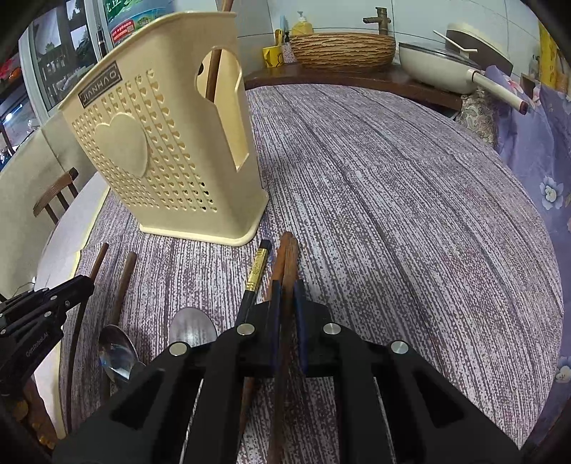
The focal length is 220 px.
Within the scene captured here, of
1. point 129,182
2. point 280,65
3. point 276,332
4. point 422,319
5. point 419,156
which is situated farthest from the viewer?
point 280,65

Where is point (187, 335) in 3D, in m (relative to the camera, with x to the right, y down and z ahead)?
(-0.058, 0.062, 0.109)

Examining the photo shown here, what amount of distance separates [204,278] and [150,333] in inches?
2.39

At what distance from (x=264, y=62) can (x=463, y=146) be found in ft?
3.055

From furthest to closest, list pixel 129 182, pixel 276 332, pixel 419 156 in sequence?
1. pixel 419 156
2. pixel 129 182
3. pixel 276 332

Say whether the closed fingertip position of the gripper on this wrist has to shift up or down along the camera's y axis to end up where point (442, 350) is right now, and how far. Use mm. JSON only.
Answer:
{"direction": "down", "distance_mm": 35}

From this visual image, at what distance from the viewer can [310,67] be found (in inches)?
22.86

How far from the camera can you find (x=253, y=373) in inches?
2.46

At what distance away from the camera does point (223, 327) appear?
123 mm

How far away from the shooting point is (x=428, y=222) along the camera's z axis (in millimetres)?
152

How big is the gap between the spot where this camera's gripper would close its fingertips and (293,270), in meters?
0.014

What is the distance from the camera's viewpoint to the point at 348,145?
0.235 m

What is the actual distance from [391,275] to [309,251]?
0.059 m

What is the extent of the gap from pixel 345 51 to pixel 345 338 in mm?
700

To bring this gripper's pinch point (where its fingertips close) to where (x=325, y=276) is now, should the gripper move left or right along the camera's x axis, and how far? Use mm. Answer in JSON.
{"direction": "right", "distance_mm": 24}

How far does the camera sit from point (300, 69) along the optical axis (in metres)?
0.631

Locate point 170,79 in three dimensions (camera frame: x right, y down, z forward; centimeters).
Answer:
(-4.9, -6.4, 6.7)

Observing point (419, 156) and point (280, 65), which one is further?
point (280, 65)

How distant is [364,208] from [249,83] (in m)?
0.690

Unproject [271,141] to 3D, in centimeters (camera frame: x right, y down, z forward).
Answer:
(-1.9, -11.4, 26.3)

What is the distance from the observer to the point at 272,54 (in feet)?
2.410

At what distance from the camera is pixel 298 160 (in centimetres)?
22.4

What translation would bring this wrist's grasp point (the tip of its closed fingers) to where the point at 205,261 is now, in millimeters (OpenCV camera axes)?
(-62, -13, 29)

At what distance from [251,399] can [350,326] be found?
71 mm

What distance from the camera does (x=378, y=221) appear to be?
0.525ft

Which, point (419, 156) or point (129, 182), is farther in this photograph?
point (419, 156)
